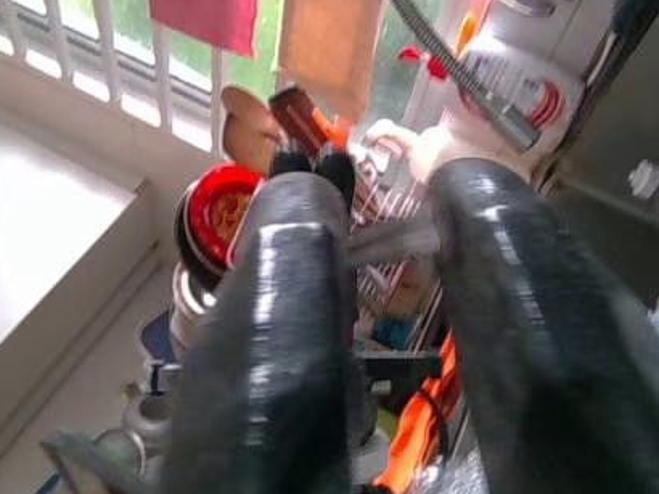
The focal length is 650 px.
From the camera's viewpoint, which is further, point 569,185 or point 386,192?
point 386,192

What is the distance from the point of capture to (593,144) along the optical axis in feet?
2.004

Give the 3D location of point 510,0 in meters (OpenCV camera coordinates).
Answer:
(0.177, -0.242, 0.621)

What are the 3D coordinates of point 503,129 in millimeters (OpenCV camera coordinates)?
(129, -88, 479)

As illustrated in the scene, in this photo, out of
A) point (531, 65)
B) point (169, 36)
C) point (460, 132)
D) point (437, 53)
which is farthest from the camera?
point (169, 36)

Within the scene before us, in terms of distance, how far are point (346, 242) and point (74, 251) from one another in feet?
3.637

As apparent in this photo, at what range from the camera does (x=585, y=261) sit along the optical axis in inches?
2.96

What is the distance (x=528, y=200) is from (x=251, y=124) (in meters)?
0.783

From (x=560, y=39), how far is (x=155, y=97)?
0.688m

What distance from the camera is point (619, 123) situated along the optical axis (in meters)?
0.580

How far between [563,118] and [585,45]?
7.3 centimetres

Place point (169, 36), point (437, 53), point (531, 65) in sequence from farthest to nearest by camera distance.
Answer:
point (169, 36) → point (531, 65) → point (437, 53)

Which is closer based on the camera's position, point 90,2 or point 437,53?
point 437,53

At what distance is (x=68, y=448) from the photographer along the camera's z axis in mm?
695

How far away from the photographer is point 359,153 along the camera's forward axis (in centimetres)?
86.0

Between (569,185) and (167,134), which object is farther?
(167,134)

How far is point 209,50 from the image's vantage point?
95.2 centimetres

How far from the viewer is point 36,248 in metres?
1.093

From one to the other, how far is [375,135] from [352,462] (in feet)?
2.465

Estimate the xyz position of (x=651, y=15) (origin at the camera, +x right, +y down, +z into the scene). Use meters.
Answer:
(0.256, -0.184, 0.504)

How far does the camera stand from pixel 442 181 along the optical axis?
0.094m

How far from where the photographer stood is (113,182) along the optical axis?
118.1 centimetres

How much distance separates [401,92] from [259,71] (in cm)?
21.8
